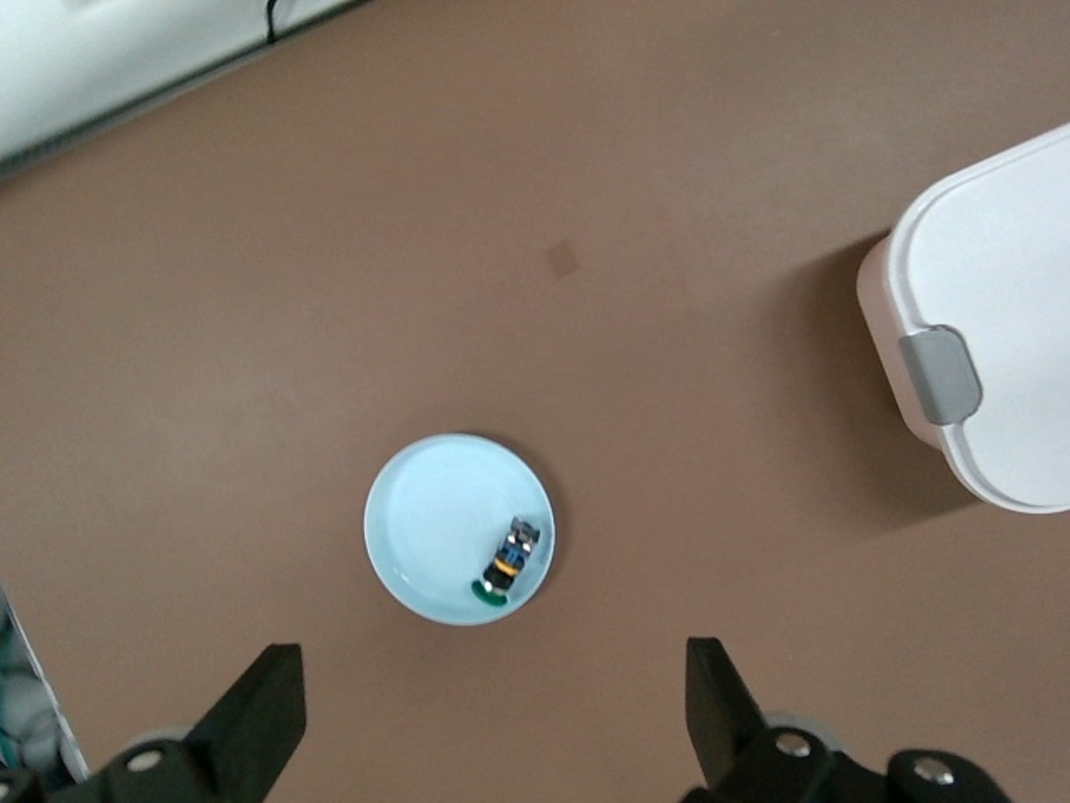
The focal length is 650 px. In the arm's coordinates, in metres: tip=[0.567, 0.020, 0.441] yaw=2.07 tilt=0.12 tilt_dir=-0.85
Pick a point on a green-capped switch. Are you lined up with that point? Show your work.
Green-capped switch: at (510, 561)
Where the gripper would land: (587, 419)
Offset right in the image ≈ -0.069 m
Offset up in the image ≈ -0.124 m
Image right, in the arm's axes = (cos(yaw), sin(yaw)) = (cos(2.07), sin(2.07)) = (-0.479, 0.878)
Image up, in the arm's axes = (-sin(yaw), cos(yaw)) = (-0.878, -0.479)
Move = offset right × image right + offset up × image up = -0.069 × (-0.479, 0.878) + (-0.124) × (-0.878, -0.479) = (0.142, -0.001) m
Target = tip + move = (0.567, 0.020) + (0.142, -0.001) = (0.709, 0.019) m
Length of the move = √(0.142² + (-0.001)²) = 0.142 m
Lined up (within 0.02 m)? 0.142 ≥ 0.02, so no
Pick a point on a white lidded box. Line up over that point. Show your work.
White lidded box: at (1003, 320)
Where the gripper would land: (587, 419)
Offset right in the image ≈ 0.281 m
Offset up in the image ≈ 0.084 m
Image right, in the arm's axes = (cos(yaw), sin(yaw)) = (cos(2.07), sin(2.07)) = (-0.479, 0.878)
Image up, in the arm's axes = (-sin(yaw), cos(yaw)) = (-0.878, -0.479)
Move = offset right × image right + offset up × image up = 0.281 × (-0.479, 0.878) + 0.084 × (-0.878, -0.479) = (-0.208, 0.206) m
Target = tip + move = (0.567, 0.020) + (-0.208, 0.206) = (0.359, 0.226) m
Length of the move = √((-0.208)² + 0.206²) = 0.293 m
Lined up before the move (within 0.02 m)? 0.293 ≥ 0.02, so no
